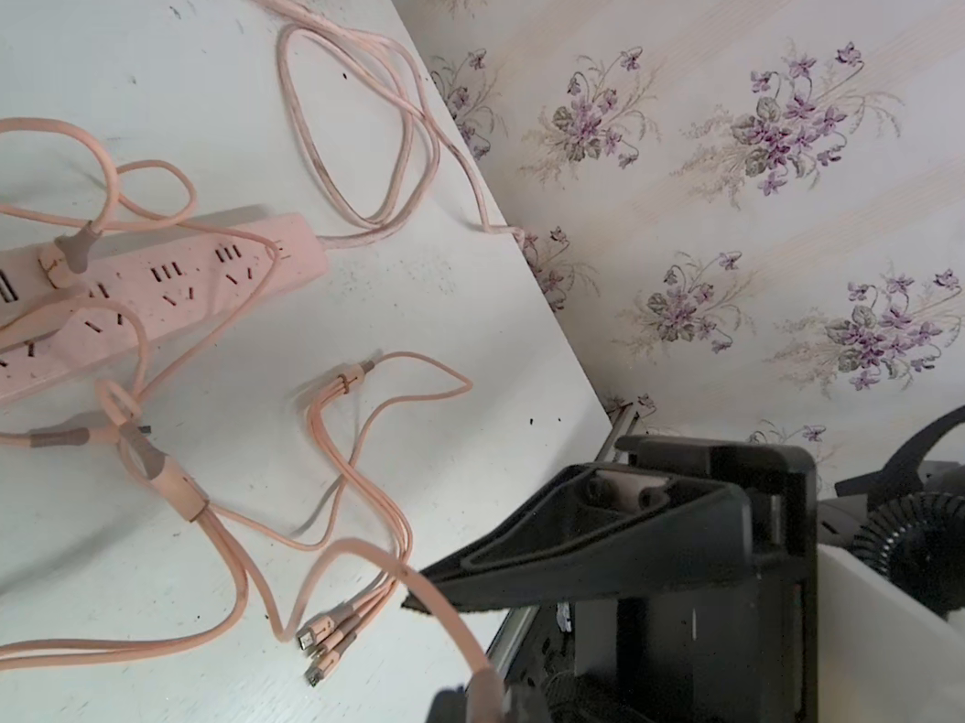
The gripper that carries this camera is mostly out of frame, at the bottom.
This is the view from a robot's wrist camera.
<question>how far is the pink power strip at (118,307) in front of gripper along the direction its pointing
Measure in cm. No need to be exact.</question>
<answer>About 22 centimeters along the axis.</answer>
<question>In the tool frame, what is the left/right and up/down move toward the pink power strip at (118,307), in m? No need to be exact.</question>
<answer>It's 0.18 meters left and 0.02 meters down.</answer>
